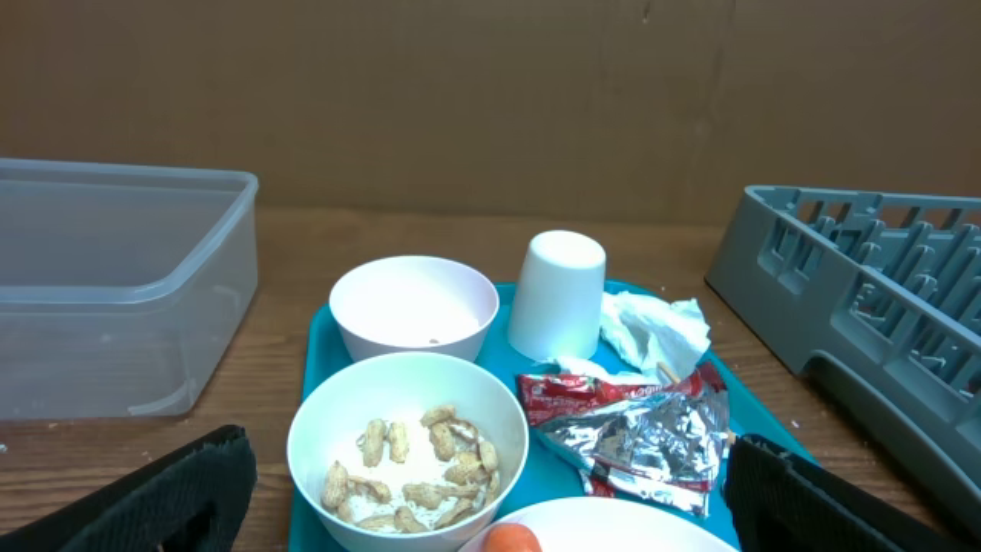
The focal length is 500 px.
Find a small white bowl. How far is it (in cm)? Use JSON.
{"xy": [414, 304], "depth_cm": 40.2}
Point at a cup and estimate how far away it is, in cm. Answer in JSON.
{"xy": [554, 327], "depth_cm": 36.1}
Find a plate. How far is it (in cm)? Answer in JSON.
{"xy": [584, 522], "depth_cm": 24.5}
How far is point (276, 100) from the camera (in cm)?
53.2
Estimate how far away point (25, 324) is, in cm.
24.7
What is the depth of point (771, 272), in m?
0.438
